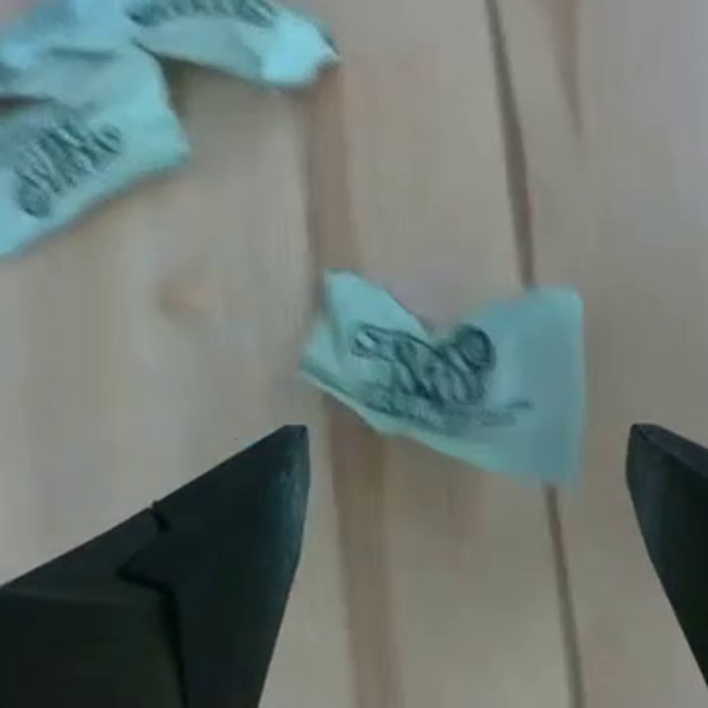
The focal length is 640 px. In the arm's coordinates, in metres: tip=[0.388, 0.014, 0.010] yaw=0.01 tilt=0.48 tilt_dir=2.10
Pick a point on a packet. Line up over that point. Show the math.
Packet: at (447, 374)
Going straight down, the gripper lands at: (495, 450)
Gap right in the image ≈ -0.009 m
Gap up in the image ≈ 0.014 m
Image right, in the arm's axes = (cos(yaw), sin(yaw)) = (cos(0.01), sin(0.01)) = (1.000, 0.010)
Image up, in the arm's axes = (-sin(yaw), cos(yaw)) = (-0.010, 1.000)
Move = gap right · image right + gap up · image up = -0.009 · (1.000, 0.010) + 0.014 · (-0.010, 1.000) = (-0.009, 0.014) m
New position = tip + move = (0.388, 0.014) + (-0.009, 0.014) = (0.379, 0.028) m
Distance to move = √((-0.009)² + 0.014²) = 0.017 m
Lined up already (within 0.02 m)? 0.017 < 0.02, so yes
